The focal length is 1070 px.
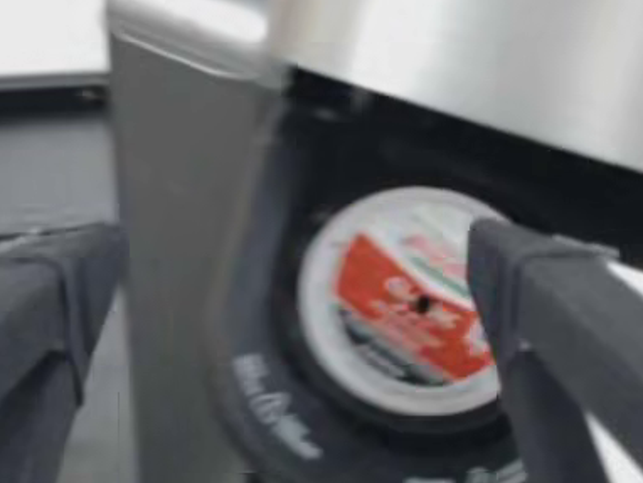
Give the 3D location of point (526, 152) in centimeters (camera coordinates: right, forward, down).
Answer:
(4.2, 22.5, -1.9)

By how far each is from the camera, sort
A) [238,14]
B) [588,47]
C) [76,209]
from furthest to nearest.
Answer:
[76,209], [238,14], [588,47]

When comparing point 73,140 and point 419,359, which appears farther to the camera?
point 73,140

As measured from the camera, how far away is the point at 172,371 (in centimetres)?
37.6

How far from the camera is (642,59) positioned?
189 mm

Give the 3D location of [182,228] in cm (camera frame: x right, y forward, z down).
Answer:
(-4.3, 33.0, -0.4)

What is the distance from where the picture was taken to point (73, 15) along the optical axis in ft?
2.816

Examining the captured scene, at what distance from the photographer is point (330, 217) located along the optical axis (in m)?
0.231

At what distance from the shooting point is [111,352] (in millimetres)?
583

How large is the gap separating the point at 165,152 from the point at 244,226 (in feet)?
0.273

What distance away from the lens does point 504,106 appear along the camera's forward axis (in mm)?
188

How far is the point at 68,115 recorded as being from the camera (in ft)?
2.444

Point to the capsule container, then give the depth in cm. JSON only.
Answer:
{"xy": [281, 408], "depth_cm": 23.5}

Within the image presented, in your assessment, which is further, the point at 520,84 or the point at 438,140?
the point at 438,140

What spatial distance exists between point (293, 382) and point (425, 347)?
3.1 centimetres

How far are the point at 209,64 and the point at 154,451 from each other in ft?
0.614

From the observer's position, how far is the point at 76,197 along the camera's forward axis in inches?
26.48
